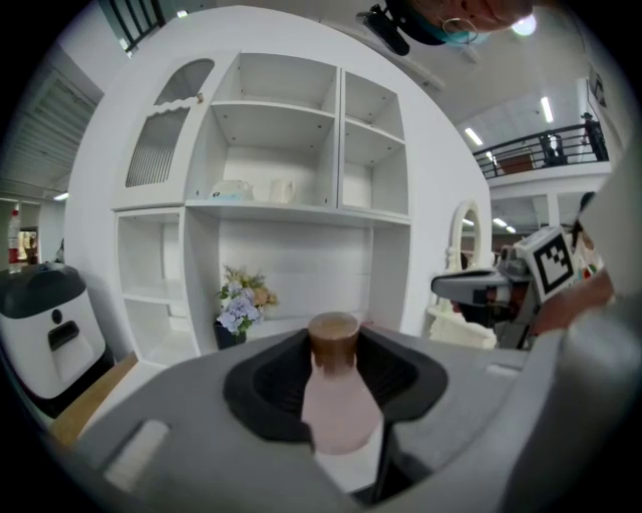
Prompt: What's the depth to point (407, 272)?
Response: 50.4 cm

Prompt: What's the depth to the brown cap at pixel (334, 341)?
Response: 9.2 cm

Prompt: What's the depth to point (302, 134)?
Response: 45.7 cm

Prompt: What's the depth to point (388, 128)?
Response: 52.0 cm

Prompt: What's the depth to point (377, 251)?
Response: 67.3 cm

